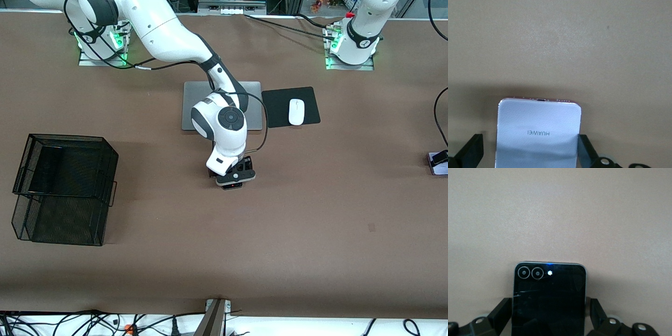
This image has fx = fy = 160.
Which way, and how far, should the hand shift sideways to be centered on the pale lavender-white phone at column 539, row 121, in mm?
right 10mm

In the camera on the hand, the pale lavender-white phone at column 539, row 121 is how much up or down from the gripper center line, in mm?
up 25mm

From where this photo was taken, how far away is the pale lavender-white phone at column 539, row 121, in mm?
about 141mm

